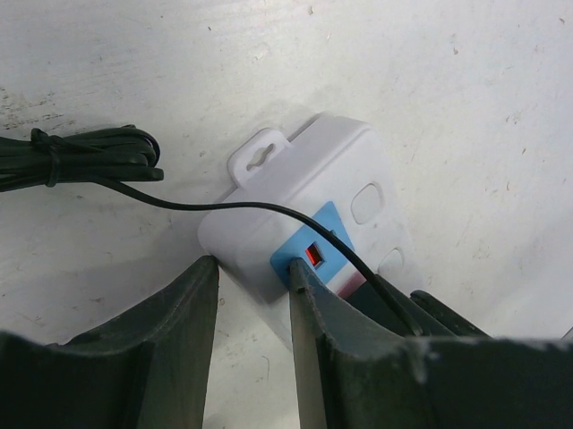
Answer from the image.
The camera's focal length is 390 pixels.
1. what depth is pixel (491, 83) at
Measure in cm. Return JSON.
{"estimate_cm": 24.8}
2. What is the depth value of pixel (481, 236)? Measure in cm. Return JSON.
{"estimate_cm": 30.8}
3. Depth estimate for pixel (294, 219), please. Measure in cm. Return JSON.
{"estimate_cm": 14.1}
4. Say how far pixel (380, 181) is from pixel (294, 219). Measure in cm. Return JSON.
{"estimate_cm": 4.4}
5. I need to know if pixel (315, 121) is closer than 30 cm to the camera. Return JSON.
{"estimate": true}
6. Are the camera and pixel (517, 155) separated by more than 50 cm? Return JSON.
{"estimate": false}
